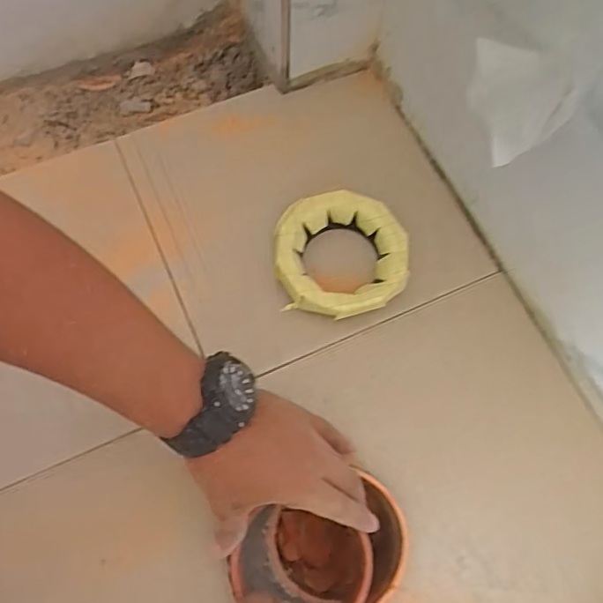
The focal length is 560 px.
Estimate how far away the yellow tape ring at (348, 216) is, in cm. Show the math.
Opposite edges: (273, 254), (409, 254)
Physical size ≈ 12.7 cm
Size in the image = 409 - 273 = 136 px
Depth = focal length × physical size / size in the image = 560 × 12.7 / 136 = 52.3 cm
